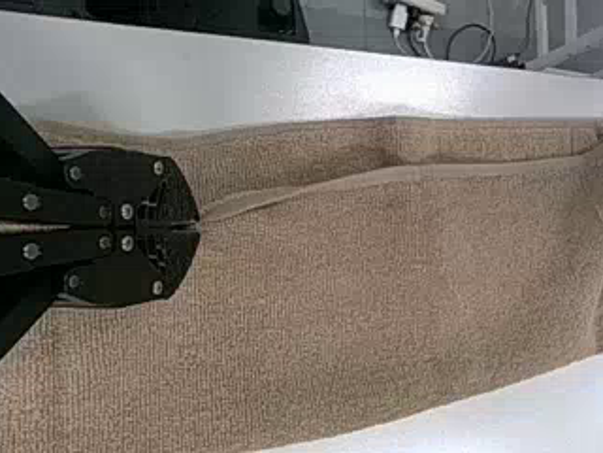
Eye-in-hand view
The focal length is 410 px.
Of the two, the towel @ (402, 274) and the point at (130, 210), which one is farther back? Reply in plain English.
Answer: Between the towel @ (402, 274) and the point at (130, 210), the more distant from the lens is the towel @ (402, 274).
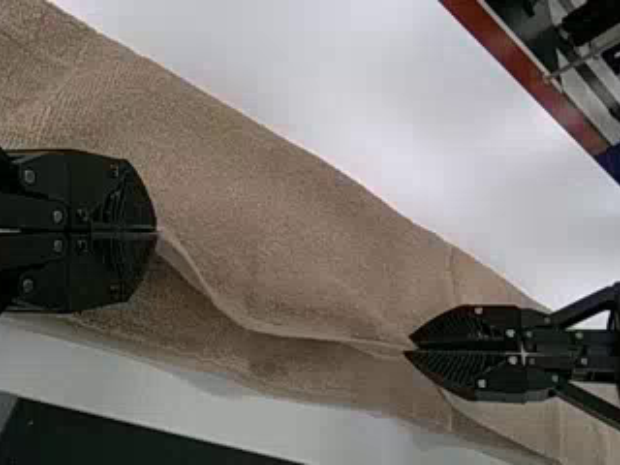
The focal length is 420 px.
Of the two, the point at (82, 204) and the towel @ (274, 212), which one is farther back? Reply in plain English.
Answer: Between the point at (82, 204) and the towel @ (274, 212), the more distant from the lens is the towel @ (274, 212).
